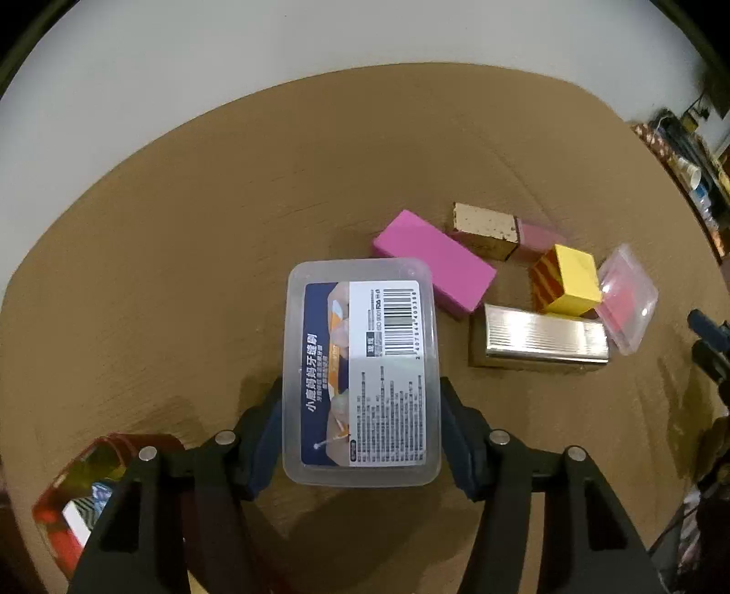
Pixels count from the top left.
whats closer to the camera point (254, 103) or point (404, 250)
point (404, 250)
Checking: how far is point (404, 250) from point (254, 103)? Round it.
0.24 meters
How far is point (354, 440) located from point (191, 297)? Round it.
0.14 meters
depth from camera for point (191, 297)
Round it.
0.16 meters
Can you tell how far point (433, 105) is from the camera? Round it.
0.22 meters
